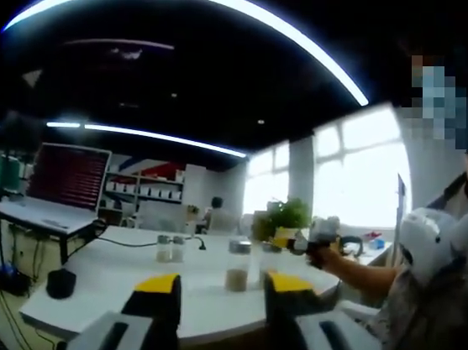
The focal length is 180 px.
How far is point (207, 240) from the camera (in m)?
1.187
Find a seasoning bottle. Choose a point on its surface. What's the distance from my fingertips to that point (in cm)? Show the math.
Where the fingertips would meet: at (220, 265), depth ≈ 12.4 cm
Seasoning bottle: at (239, 248), depth ≈ 39.6 cm
Forward = object depth - fingertip depth = 39.6 - 12.4 = 27.2 cm
Right of the fingertips ≈ 3.8 cm
Down from the fingertips ≈ 6.7 cm
Total distance = √(forward² + right² + down²) = √(27.2² + 3.8² + 6.7²) = 28.3 cm
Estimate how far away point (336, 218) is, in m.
0.396
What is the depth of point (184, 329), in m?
0.209
